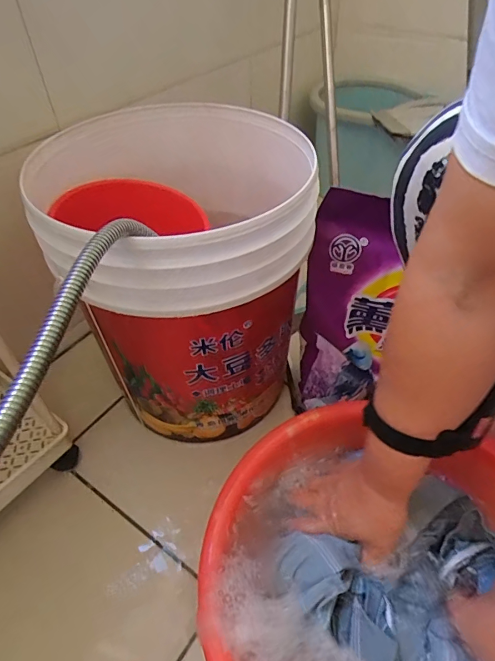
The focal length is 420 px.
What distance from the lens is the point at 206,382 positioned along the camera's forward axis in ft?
1.652

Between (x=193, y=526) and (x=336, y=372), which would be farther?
(x=336, y=372)

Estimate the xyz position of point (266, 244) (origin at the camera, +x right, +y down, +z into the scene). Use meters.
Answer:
(0.018, -0.077, 0.383)

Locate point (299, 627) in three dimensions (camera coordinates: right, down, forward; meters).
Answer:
(0.046, 0.259, 0.362)

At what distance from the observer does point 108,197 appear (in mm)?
516

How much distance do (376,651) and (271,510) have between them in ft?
0.501

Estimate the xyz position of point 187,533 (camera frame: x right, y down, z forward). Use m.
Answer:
(-0.077, 0.260, 0.535)

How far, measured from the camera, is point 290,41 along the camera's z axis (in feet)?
2.246

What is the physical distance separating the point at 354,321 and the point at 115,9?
0.436 meters

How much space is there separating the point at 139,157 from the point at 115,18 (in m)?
0.168

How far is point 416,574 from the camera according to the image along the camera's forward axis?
1.342 feet

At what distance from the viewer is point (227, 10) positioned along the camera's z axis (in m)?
0.747

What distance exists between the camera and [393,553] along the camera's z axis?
0.416 m

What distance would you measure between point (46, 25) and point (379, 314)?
0.462 meters

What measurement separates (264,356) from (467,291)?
29.0 cm

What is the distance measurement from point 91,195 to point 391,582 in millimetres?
528

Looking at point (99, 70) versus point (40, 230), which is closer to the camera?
point (40, 230)

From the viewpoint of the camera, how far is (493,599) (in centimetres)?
36.1

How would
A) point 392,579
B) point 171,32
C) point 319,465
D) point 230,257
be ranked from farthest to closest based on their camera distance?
point 171,32, point 319,465, point 392,579, point 230,257

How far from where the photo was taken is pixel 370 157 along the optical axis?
85.1 centimetres

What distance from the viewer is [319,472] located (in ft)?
1.625

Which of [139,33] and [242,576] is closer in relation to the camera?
[242,576]

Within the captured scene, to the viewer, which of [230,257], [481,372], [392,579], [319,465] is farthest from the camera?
[319,465]
